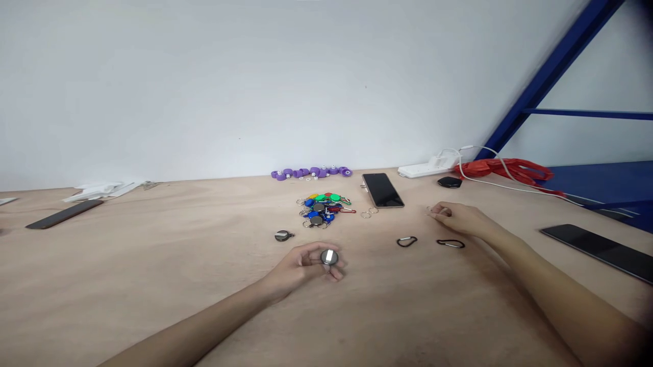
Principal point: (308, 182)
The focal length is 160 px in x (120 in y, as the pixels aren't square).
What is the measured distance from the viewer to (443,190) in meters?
0.479

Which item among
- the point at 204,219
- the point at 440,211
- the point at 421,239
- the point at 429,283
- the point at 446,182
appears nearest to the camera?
the point at 429,283

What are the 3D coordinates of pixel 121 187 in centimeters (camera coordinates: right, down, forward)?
(-81.4, 2.9, 68.7)

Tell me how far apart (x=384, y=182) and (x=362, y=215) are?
17.2cm

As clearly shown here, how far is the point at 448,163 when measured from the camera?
1.865 ft

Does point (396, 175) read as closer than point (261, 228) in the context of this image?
No

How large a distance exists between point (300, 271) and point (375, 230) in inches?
8.48

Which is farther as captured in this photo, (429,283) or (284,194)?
(284,194)

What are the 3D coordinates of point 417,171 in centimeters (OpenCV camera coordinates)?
(39.4, -5.0, 57.0)

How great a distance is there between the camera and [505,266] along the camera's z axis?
0.887 ft

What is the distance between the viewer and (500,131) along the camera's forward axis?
1.807 feet

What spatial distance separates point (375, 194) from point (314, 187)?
19.7cm

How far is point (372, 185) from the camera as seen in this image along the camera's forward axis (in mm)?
487

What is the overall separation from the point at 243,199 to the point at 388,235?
1.397 feet

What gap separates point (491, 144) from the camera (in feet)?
1.868

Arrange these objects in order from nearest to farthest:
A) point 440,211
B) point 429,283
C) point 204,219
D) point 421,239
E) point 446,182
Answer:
point 429,283
point 421,239
point 440,211
point 204,219
point 446,182

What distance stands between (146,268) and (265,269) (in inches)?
10.07

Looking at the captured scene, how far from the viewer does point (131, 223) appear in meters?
0.433

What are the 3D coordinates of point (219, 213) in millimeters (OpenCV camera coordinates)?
(-257, 120, 451)

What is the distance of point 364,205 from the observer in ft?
1.459

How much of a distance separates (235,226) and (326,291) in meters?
0.277

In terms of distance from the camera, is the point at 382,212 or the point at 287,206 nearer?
the point at 382,212

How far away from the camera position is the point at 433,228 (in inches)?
14.06
